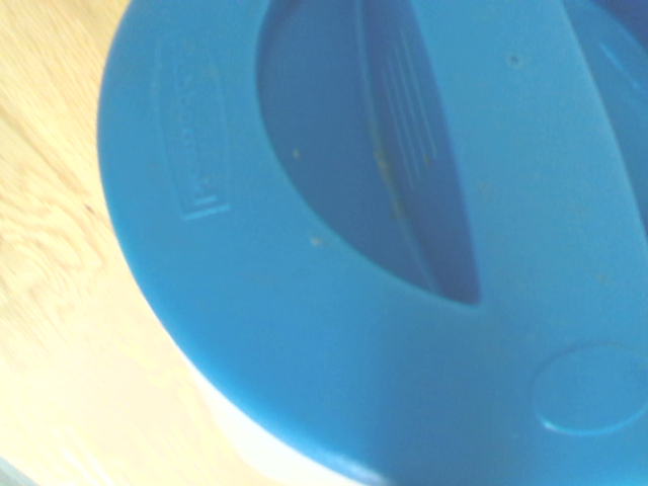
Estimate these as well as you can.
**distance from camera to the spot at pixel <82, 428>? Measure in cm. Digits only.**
38.8

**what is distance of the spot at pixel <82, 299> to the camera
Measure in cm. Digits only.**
35.5

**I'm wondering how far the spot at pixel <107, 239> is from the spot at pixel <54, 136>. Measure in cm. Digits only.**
6.2

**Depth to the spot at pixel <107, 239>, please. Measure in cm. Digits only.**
34.4

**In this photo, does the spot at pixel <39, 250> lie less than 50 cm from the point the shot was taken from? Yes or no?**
Yes

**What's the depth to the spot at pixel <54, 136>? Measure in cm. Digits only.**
31.8

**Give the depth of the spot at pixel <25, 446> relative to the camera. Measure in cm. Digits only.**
38.3

